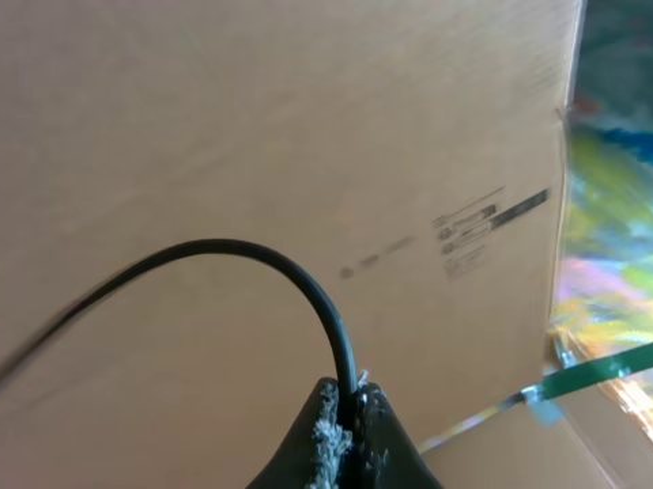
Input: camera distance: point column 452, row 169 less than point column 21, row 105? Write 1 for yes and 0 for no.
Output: 0
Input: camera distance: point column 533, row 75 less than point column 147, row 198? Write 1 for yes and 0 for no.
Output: 0
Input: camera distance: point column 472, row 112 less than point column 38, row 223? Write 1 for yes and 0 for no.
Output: 0
